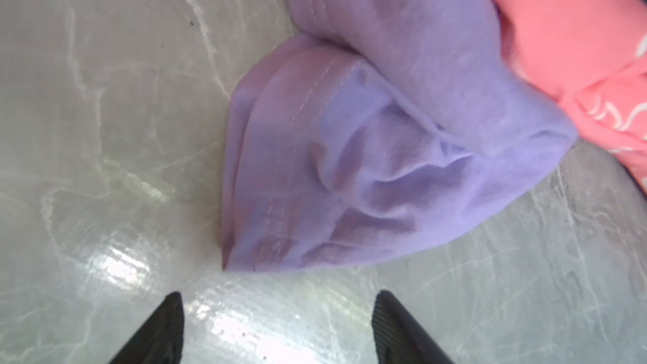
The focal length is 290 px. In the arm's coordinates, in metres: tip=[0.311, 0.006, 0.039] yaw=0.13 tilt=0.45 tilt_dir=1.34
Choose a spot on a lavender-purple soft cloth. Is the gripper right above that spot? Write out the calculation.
Lavender-purple soft cloth: pixel (394, 139)
Where the gripper would land: (271, 275)
Error right in the image ≈ 0.049 m
Error up in the image ≈ 0.051 m
Image right, in the arm's axes = (cos(yaw), sin(yaw)) = (cos(0.13), sin(0.13)) = (0.992, 0.130)
Image up, in the arm's axes = (-sin(yaw), cos(yaw)) = (-0.130, 0.992)
Move = error right · image right + error up · image up = 0.049 · (0.992, 0.130) + 0.051 · (-0.130, 0.992) = (0.042, 0.057) m
New position = tip + move = (0.311, 0.006) + (0.042, 0.057) = (0.353, 0.063) m
Distance to move = √(0.042² + 0.057²) = 0.071 m
Lined up (within 0.02 m)? 0.071 ≥ 0.02, so no
